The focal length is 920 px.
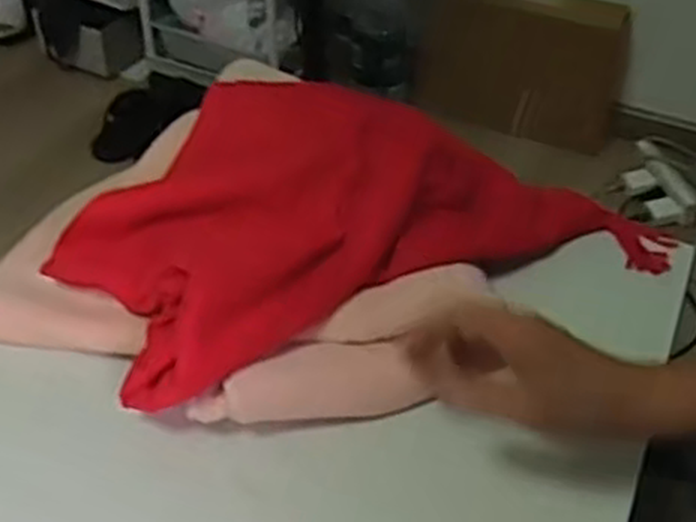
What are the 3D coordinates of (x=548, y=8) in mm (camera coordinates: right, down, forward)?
(324, -409, 1461)

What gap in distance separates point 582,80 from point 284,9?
528 millimetres

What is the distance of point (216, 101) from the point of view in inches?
29.36

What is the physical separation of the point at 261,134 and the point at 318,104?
0.182 ft

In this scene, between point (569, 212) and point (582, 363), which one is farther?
point (569, 212)

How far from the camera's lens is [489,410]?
527 millimetres

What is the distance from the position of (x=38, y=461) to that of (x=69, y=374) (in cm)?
7.2

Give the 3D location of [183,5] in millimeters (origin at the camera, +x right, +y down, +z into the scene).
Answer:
(-293, -458, 1654)

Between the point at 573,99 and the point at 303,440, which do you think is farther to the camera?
the point at 573,99

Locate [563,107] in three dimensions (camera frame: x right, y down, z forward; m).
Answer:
(0.382, -0.273, 1.607)

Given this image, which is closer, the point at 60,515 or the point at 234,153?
the point at 60,515

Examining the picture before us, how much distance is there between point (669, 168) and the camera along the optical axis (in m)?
1.479

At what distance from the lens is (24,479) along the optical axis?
2.095 feet

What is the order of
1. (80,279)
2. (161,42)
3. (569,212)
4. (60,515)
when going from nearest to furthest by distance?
1. (60,515)
2. (80,279)
3. (569,212)
4. (161,42)

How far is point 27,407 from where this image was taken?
0.667 metres

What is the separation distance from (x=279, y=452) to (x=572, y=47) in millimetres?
1063

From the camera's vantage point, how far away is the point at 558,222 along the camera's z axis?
786mm

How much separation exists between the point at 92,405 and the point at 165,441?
6.4cm

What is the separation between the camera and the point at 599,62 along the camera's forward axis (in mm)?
1507

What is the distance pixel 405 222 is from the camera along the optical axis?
0.709 metres

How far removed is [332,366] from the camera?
0.648 meters

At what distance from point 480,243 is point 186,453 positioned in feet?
0.907

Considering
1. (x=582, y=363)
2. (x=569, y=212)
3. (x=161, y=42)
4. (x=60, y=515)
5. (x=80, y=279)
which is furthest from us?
(x=161, y=42)
